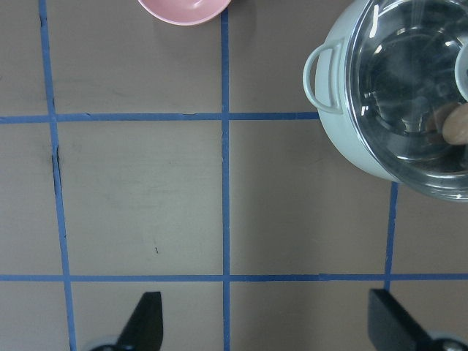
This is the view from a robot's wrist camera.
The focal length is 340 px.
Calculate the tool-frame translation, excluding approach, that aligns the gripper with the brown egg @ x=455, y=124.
9.7 in to the right / 3.7 in up
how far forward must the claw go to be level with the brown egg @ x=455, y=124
9.7 in
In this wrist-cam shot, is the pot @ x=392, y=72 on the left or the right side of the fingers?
Right
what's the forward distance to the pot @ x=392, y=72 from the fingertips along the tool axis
10.7 in
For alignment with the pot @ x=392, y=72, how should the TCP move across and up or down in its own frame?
7.1 in to the right / 6.2 in up
